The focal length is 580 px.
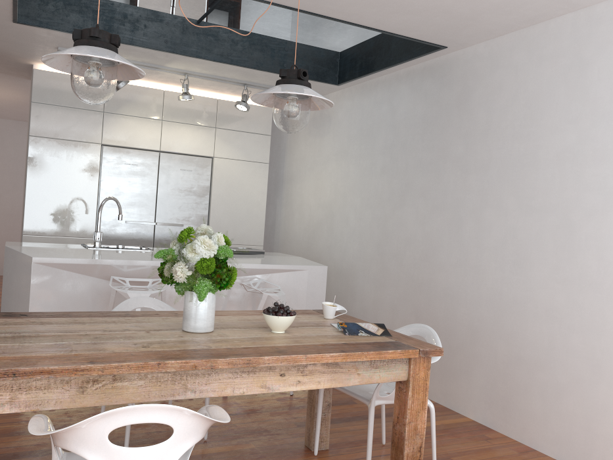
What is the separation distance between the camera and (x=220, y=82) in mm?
5514

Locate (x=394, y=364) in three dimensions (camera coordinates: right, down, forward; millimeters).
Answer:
(358, 546, 2371)

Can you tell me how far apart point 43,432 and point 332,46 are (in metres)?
4.38

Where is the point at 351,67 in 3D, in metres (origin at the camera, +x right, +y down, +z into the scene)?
(0.40, -1.45, 5.19)

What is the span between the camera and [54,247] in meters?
4.21

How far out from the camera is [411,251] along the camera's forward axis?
4486mm

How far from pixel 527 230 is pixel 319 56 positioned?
2.70 m

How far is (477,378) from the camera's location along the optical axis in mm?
3785

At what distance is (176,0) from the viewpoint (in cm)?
439

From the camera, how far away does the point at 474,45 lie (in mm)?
3982

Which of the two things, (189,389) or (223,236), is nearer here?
(189,389)

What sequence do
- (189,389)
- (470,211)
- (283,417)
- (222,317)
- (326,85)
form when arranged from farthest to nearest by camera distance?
(326,85)
(470,211)
(283,417)
(222,317)
(189,389)

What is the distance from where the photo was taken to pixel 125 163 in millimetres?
5773

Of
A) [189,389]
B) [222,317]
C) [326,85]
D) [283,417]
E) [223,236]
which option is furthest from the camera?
[326,85]

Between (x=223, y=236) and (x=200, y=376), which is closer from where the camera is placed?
(x=200, y=376)

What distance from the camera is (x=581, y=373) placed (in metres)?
3.11

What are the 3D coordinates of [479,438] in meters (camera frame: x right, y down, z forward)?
(1.03, 1.24, 3.47)

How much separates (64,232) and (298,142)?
2.57 m

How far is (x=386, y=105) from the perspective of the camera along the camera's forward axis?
16.1ft

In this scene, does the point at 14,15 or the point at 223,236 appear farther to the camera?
the point at 14,15

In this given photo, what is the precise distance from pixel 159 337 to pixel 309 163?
161 inches

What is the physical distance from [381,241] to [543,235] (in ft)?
5.45

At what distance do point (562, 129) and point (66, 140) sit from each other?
14.2 feet
